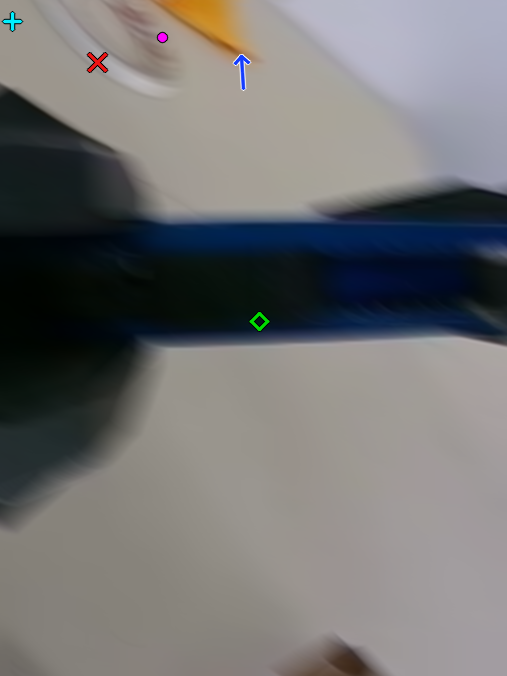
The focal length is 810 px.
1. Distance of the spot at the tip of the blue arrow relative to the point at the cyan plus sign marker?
approximately 0.270 m
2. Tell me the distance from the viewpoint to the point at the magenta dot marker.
approximately 0.483 m
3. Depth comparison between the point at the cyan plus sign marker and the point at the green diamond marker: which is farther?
the point at the cyan plus sign marker
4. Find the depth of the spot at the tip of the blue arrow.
approximately 0.589 m
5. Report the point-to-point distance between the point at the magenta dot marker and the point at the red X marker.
approximately 0.105 m
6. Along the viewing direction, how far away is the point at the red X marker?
approximately 0.392 m
